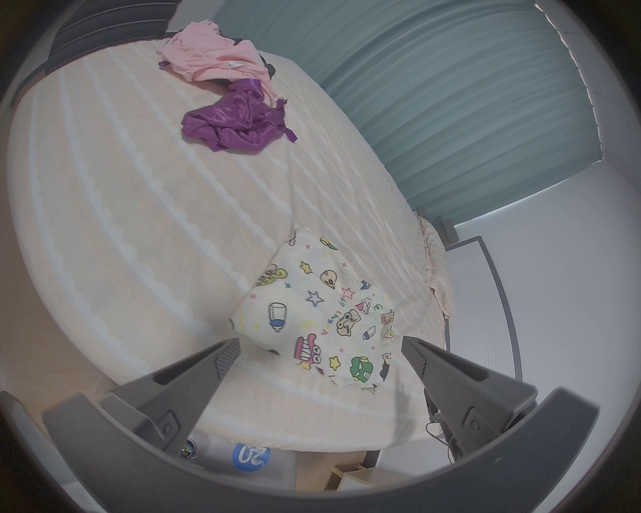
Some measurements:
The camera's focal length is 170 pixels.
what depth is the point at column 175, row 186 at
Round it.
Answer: 7 in
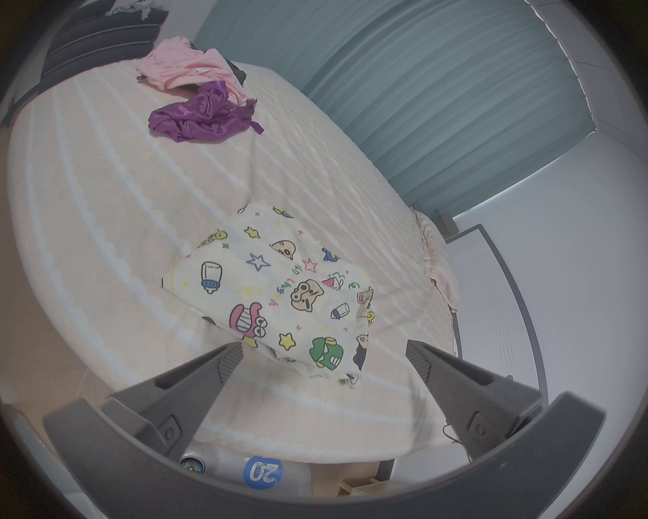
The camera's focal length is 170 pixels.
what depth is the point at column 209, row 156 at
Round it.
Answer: 10 in
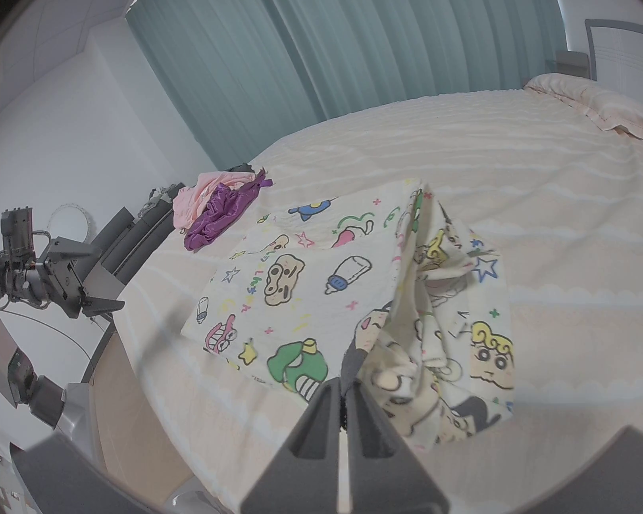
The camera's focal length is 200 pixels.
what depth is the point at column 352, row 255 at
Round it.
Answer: 6 in
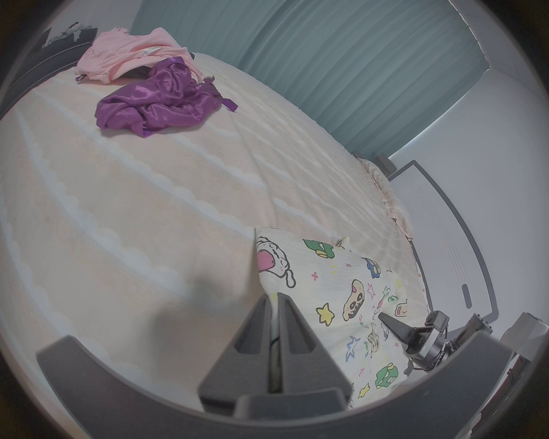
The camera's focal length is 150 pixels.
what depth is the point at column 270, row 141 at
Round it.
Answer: 12 in
